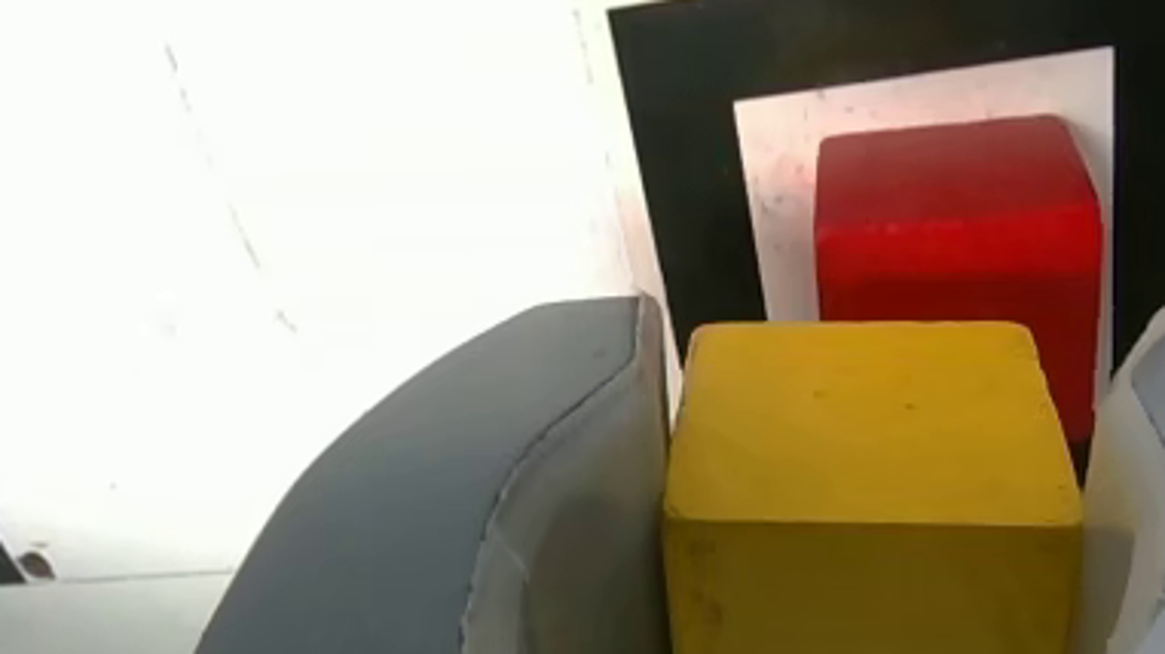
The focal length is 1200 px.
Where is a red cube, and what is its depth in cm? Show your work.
Location: (955, 221)
Edges: (817, 279), (1099, 279)
Size in the image = 1099 - 817 = 282 px
True size ≈ 3.7 cm
Depth = focal length × true size / size in the image = 1200 × 3.7 / 282 = 15.7 cm
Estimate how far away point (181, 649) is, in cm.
29.0
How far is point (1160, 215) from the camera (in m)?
0.201
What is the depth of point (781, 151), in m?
0.203
